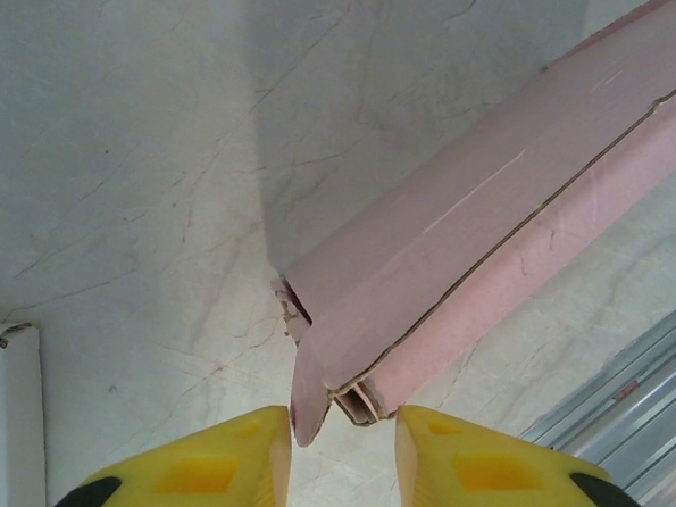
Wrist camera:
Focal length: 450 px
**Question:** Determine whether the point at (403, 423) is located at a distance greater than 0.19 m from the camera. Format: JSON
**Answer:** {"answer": false}

